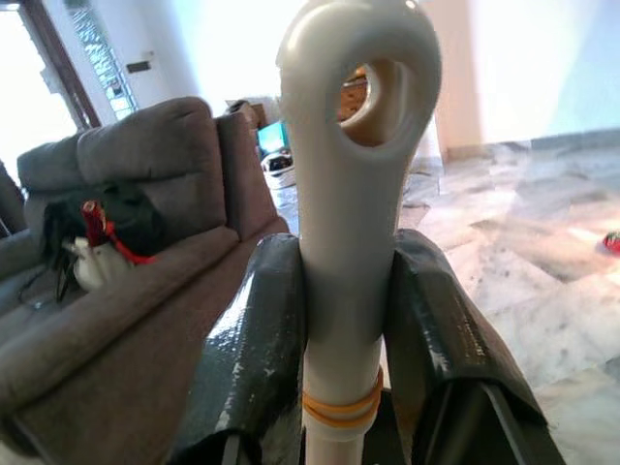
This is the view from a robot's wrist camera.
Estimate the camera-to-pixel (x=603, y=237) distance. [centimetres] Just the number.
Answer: 133.8
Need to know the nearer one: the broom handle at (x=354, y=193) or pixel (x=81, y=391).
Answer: broom handle at (x=354, y=193)
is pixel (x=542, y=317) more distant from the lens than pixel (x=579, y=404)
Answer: yes
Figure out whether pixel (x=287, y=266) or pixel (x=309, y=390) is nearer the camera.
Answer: pixel (x=287, y=266)
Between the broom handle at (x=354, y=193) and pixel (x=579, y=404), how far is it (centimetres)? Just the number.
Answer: 102.7
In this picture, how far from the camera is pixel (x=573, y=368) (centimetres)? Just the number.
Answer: 92.0
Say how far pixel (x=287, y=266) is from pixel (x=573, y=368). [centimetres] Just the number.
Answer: 109.3
